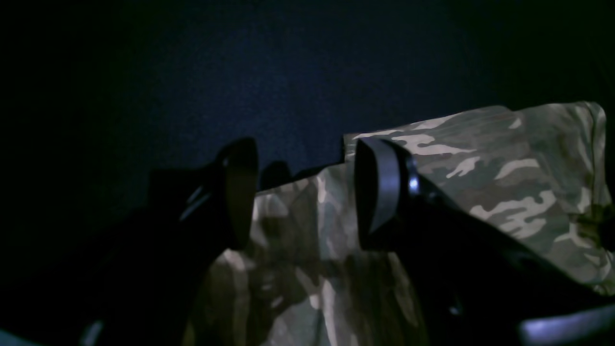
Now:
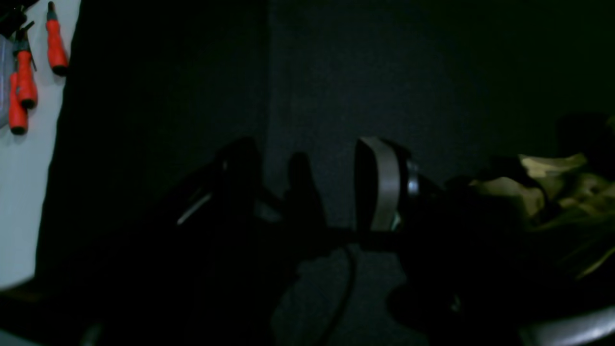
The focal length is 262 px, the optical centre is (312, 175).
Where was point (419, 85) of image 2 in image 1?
[183, 102]
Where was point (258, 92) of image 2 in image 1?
out of view
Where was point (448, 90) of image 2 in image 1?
[220, 103]
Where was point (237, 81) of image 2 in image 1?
out of view
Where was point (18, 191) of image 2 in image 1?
out of view
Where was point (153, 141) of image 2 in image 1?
out of view
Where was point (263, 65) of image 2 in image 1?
out of view
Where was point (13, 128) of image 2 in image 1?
out of view
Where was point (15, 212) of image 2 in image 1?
out of view
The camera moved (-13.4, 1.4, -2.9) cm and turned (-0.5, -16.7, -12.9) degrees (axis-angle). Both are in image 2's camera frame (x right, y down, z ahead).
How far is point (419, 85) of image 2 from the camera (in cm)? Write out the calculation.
Match in image 1: (183, 102)
Lens distortion: small
With the camera's turn undone = (183, 102) rotated by (0.5, 16.7, 12.9) degrees = (285, 89)
Disparity in x = 285 − 419 = -134 px
Pixels from centre = 285 − 312 = -27 px
Depth = (focal length × move right − pixels from centre × move ahead) / disparity = (262 × (-13.4) − (-27) × (-2.9)) / (-134) = (-3510.8 − 78.3) / (-134) = -3589.1 / (-134) = 26.8 cm
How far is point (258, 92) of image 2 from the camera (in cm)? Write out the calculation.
Match in image 1: out of view, so can't triangulate
Depth by eye ≈ 27.1 cm
